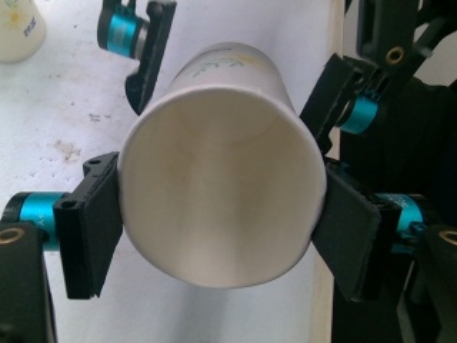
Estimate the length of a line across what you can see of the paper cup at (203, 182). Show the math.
Actual size ≈ 5.8 cm
Edges: (124, 224), (306, 129)
Size in pixels = √((306 - 124)² + (224 - 129)²) = 205 px
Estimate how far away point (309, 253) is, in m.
0.196
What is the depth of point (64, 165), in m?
0.219
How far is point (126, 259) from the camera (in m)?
0.200
